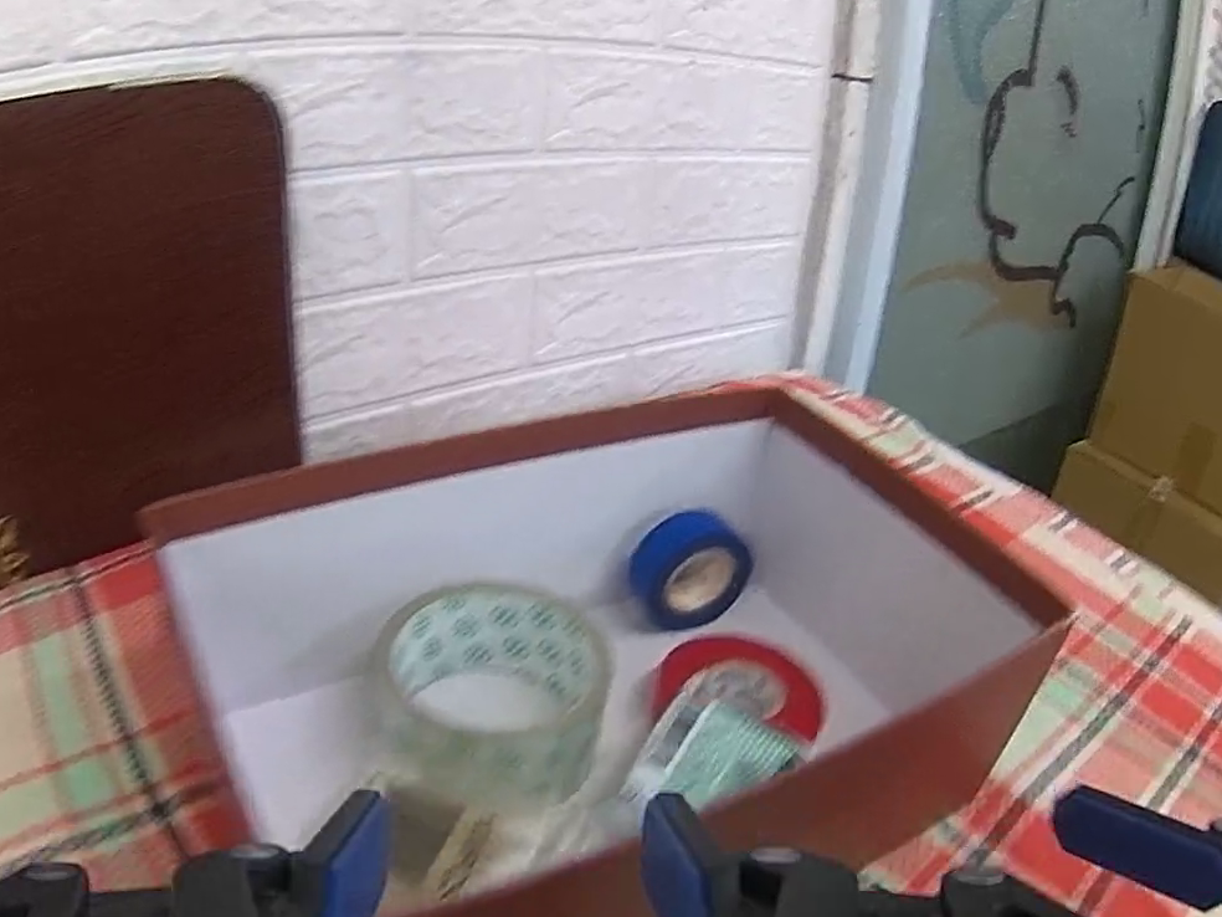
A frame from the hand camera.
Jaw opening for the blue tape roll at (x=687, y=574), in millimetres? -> 53 millimeters.
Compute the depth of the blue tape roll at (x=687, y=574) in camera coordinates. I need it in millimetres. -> 417 millimeters.
